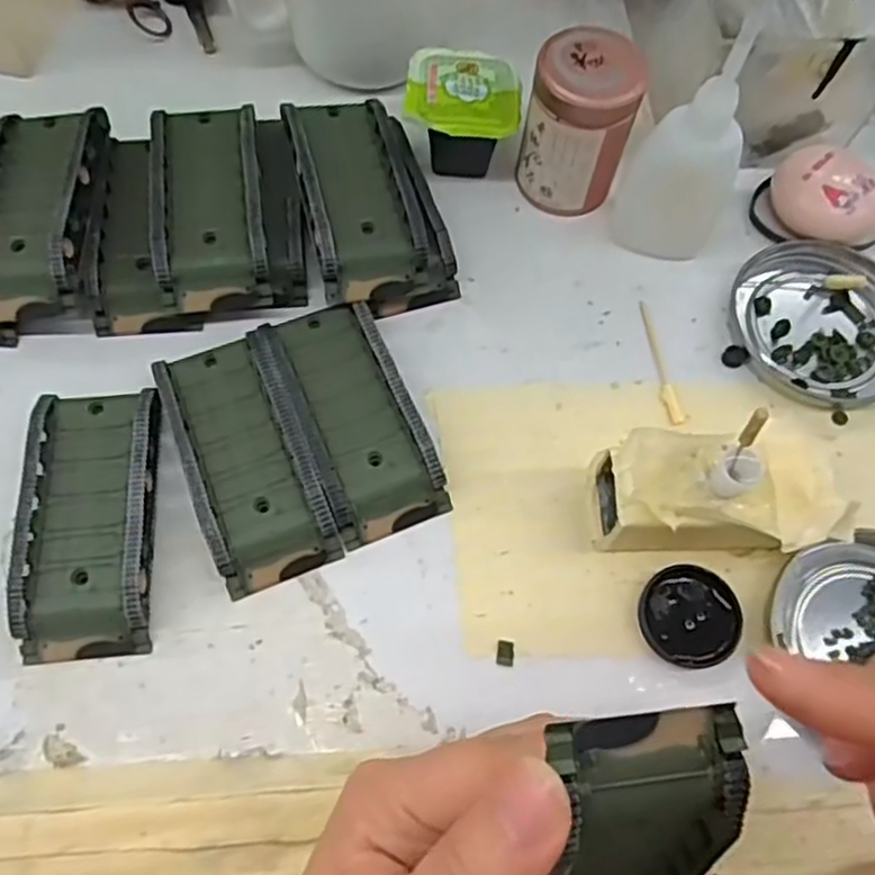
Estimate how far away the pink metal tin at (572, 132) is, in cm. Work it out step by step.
Edge pixels: (600, 26), (564, 215)
Real span ~ 8.3 cm
Span in the image = sqrt((600 - 564)**2 + (215 - 26)**2) = 192 px
Focal length ~ 770 px
Distance = focal length * real span / span in the image = 770 * 8.3 / 192 = 33.3 cm
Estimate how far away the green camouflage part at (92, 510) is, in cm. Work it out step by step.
Edge pixels: (87, 397), (77, 660)
Real span ~ 9.5 cm
Span in the image = sqrt((87 - 77)**2 + (660 - 397)**2) = 263 px
Distance = focal length * real span / span in the image = 770 * 9.5 / 263 = 27.8 cm
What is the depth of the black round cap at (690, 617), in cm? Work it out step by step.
Edge pixels: (637, 617), (743, 617)
Real span ~ 3.8 cm
Span in the image = 743 - 637 = 106 px
Distance = focal length * real span / span in the image = 770 * 3.8 / 106 = 27.6 cm
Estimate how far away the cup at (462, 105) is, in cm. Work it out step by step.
Edge pixels: (462, 51), (462, 177)
Real span ~ 5.7 cm
Span in the image = 177 - 51 = 126 px
Distance = focal length * real span / span in the image = 770 * 5.7 / 126 = 34.8 cm
